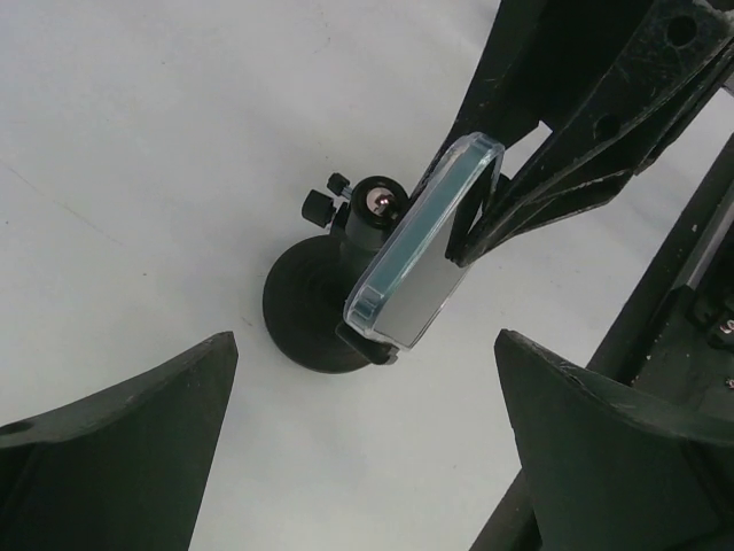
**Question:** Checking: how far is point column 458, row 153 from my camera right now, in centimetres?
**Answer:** 15.1 centimetres.

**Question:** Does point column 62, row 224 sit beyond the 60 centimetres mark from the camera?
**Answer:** No.

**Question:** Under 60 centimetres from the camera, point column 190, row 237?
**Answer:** Yes.

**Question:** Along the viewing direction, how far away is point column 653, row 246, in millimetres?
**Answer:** 459 millimetres.

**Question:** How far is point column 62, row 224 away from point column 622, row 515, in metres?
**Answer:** 0.392 metres.

